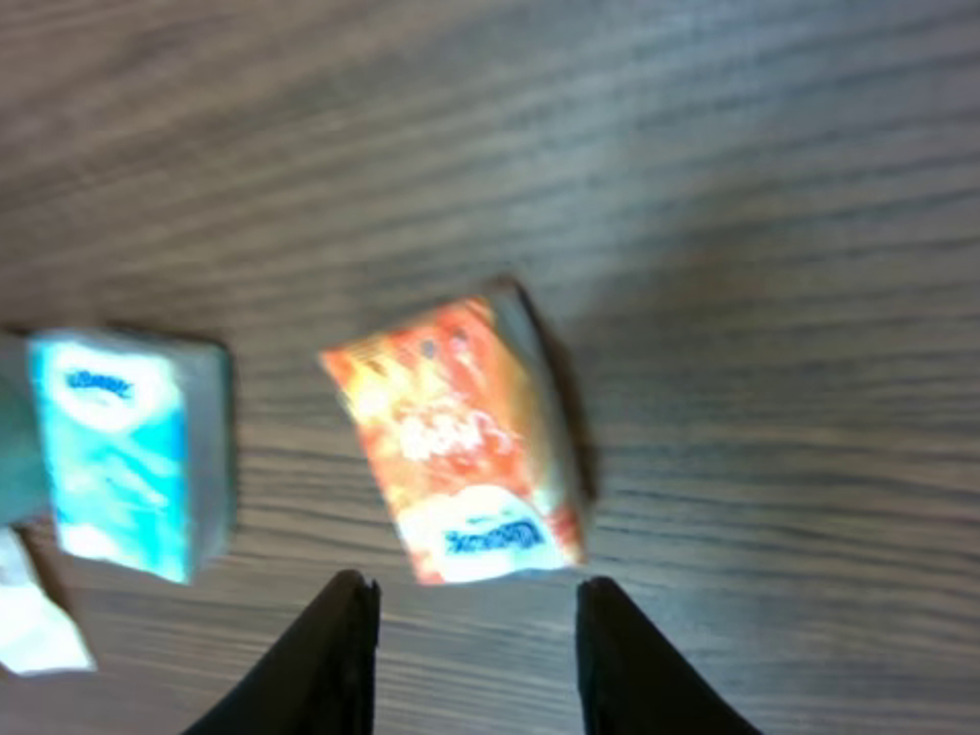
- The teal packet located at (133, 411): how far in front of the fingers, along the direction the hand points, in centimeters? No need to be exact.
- 10 cm
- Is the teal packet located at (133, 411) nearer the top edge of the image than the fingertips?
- yes
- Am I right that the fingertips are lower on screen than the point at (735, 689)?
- no
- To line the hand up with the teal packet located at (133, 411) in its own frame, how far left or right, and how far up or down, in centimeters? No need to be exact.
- 11 cm left, 2 cm down
